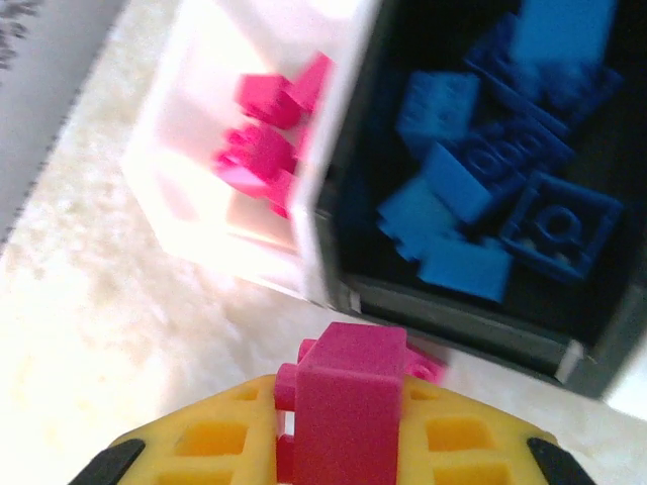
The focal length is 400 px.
### Which has more distance from the camera: point (411, 226) or point (112, 423)?
Options: point (112, 423) | point (411, 226)
point (112, 423)

### Which has more distance from the camera: point (612, 426) or point (81, 74)?
Options: point (81, 74) | point (612, 426)
point (81, 74)

### Which has more distance from the camera: point (486, 246) or point (629, 359)?
Options: point (486, 246) | point (629, 359)
point (486, 246)

### Looking at this photo, what's the depth of point (551, 331)?
Options: 24 cm | 15 cm
15 cm

### Determine the distance from point (486, 246) to point (112, 423).
Options: 29 cm | 48 cm
29 cm

